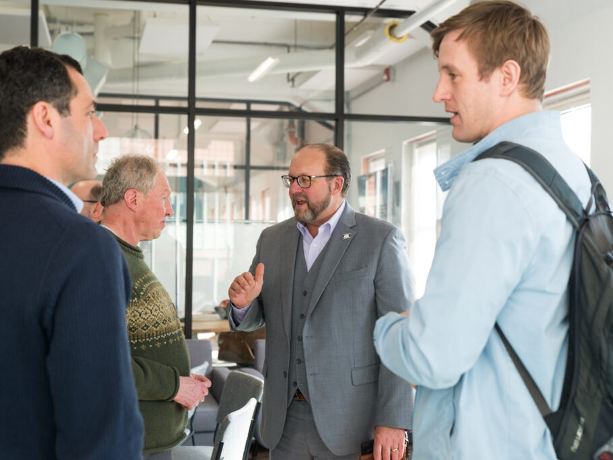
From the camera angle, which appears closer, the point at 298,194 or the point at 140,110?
the point at 298,194

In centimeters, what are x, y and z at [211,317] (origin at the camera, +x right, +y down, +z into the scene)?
(-85, 78, 569)

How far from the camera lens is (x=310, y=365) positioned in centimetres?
235

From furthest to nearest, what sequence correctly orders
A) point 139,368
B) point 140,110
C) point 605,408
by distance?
point 140,110
point 139,368
point 605,408

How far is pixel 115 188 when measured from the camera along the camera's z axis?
220 centimetres

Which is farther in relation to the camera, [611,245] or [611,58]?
[611,58]

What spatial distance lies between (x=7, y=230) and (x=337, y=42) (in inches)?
207

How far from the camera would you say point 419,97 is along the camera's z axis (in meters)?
6.11

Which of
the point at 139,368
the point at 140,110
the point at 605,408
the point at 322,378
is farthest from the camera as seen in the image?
the point at 140,110

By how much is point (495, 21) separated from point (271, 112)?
4.71 meters

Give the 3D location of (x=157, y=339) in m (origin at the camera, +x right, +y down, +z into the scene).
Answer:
(-0.48, 0.35, 2.03)

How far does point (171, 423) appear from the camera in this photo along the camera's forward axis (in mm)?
2075

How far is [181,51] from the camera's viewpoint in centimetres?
571

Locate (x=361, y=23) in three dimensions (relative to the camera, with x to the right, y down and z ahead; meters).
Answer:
(0.52, -1.96, 6.04)

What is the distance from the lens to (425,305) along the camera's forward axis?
1.15m

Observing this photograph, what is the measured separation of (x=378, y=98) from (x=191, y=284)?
2.45 meters

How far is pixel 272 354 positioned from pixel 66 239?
5.02 ft

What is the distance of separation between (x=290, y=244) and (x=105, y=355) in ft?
5.08

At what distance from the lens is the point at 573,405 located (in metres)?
1.13

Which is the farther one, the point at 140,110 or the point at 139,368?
the point at 140,110

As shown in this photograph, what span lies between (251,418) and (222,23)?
425 cm

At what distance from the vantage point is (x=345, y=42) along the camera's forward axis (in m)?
6.01

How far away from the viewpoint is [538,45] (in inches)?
49.4
